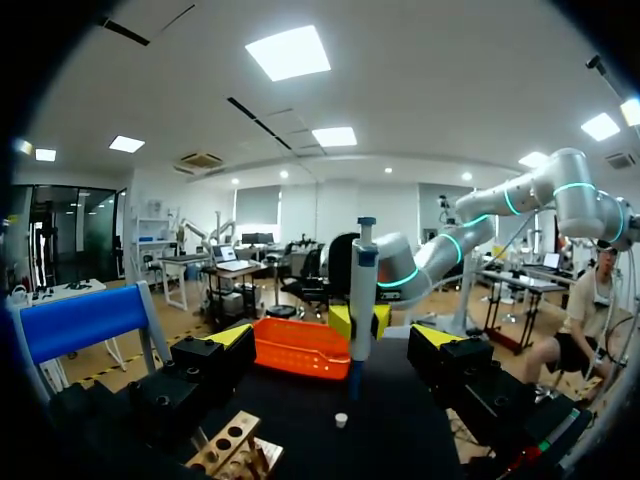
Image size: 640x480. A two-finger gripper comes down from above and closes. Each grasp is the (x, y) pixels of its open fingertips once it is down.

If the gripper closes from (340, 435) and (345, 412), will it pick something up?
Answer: Yes

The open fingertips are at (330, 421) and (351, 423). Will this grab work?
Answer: Yes

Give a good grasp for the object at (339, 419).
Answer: [[330, 422], [352, 423]]

